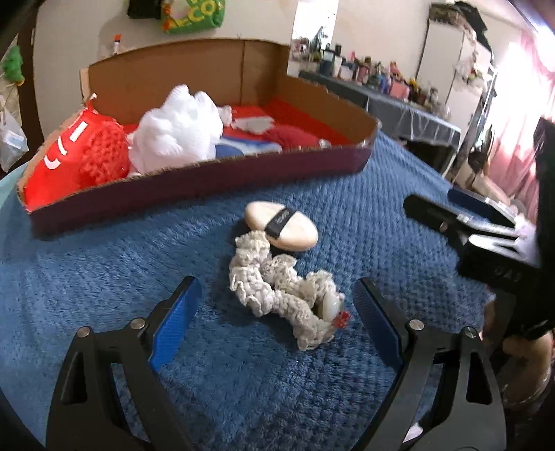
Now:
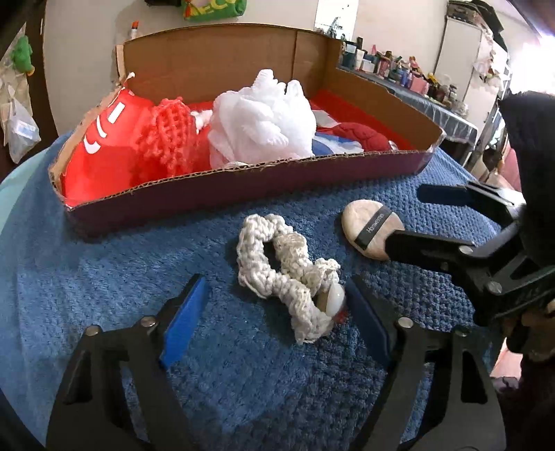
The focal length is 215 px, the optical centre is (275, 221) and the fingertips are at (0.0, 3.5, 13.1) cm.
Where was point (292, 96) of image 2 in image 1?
[199, 109]
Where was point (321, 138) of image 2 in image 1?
[238, 144]
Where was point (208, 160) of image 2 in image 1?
[128, 171]
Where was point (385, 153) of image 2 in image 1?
[290, 151]
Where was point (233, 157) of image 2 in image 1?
[142, 168]
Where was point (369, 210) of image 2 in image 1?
[272, 206]
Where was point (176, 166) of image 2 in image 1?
[102, 178]
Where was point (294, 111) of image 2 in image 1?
[197, 122]
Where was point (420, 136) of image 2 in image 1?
[356, 133]
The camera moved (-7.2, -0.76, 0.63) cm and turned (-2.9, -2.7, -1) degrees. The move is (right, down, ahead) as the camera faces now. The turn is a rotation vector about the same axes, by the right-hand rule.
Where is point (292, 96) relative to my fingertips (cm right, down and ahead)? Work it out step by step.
Match in image 1: (199, 109)
Lens distortion: too large to triangulate
Depth by eye: about 15.0 cm
Right of the camera: about 1.4 cm
Down from the camera: about -9.9 cm
From the fingertips = (right, down, depth) - fingertips = (1.4, -9.9, 15.0) - (0.0, 3.5, 13.1) = (1.4, -13.4, 1.9) cm
Would the fingertips close on that exact spot? no
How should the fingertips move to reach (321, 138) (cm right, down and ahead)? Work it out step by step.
Match in image 1: (238, 144)
Lens distortion: small
With the camera's turn undone = (238, 144) rotated by (2.9, 2.7, 1) degrees = (249, 132)
Parallax in x = 249 - 321 = -72 px
Pixels from centre = 249 - 275 = -26 px
Depth = (focal length * move right - pixels from centre * move ahead) / parallax = (215 * (-7.2) - (-26) * 0.63) / (-72) = (-1548 - (-16.38)) / (-72) = -1531.62 / (-72) = 21.3 cm
Right of the camera: about 4.9 cm
Down from the camera: about -8.8 cm
From the fingertips = (right, down, depth) - fingertips = (4.9, -8.8, 21.3) - (0.0, 3.5, 13.1) = (4.9, -12.3, 8.2) cm
Would the fingertips close on that exact spot? no
